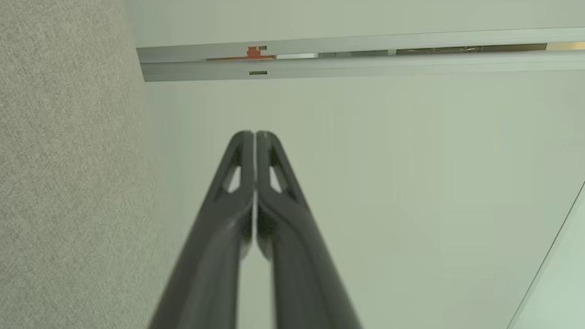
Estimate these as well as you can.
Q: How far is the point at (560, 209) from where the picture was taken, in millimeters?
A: roughly 1020 millimeters
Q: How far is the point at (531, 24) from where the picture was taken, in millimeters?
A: roughly 717 millimeters
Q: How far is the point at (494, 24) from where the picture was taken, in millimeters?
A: roughly 712 millimeters
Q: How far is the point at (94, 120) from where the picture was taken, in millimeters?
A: roughly 280 millimeters
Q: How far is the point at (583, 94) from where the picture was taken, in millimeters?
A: roughly 818 millimeters
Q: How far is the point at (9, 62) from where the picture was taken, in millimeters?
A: roughly 184 millimeters
